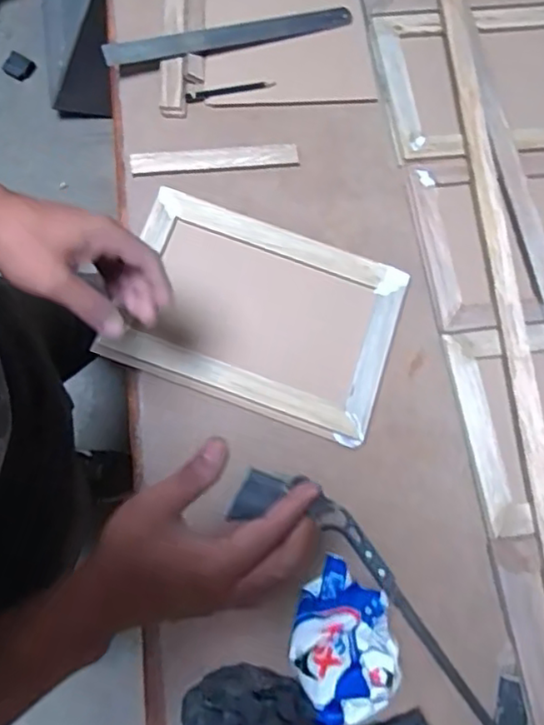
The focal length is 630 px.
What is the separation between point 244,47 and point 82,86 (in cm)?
83.8

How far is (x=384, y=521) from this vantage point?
0.690 m

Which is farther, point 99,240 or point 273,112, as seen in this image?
point 273,112

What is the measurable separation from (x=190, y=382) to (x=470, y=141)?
42.6 cm

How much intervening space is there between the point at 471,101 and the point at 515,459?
407 millimetres

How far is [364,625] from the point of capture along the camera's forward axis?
0.620m

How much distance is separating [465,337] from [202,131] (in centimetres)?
38.3

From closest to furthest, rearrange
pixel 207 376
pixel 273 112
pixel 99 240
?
pixel 99 240, pixel 207 376, pixel 273 112

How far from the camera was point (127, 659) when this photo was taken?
4.365ft

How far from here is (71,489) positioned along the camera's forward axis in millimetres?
566

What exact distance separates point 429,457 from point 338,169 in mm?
341

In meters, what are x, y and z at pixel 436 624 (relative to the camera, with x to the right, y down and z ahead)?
(0.156, 0.249, 0.676)

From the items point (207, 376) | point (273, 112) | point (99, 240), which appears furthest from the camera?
point (273, 112)

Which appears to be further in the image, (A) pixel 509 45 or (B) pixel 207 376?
(A) pixel 509 45

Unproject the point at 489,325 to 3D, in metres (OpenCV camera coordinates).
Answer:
(0.233, -0.047, 0.710)

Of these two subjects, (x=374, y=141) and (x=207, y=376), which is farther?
(x=374, y=141)

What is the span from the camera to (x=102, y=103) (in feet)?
4.733

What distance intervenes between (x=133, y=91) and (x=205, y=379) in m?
0.368

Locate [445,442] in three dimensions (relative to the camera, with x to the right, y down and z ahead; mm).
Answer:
(179, 78, 703)

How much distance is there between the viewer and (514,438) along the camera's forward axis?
27.18 inches

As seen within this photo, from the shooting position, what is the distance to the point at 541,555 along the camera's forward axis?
67.2cm

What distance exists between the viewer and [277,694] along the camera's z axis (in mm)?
614

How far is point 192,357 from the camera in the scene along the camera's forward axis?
0.670 m
